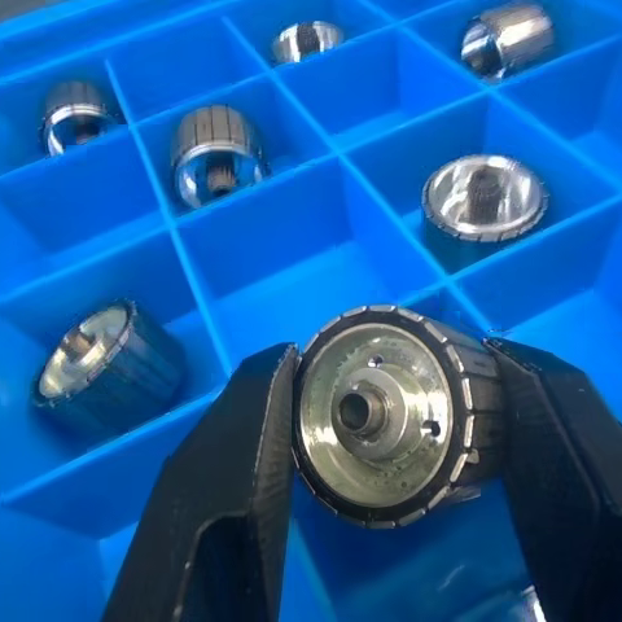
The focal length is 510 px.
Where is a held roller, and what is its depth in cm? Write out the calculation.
Location: (390, 417)
Endpoints: (397, 309), (397, 525)
Apparent span = 525 − 309 = 216 px
Real span ≈ 3.9 cm
Depth = focal length × real span / apparent span = 510 × 3.9 / 216 = 9.2 cm
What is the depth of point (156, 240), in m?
0.14
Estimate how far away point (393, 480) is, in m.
0.09
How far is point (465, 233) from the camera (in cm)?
14.0
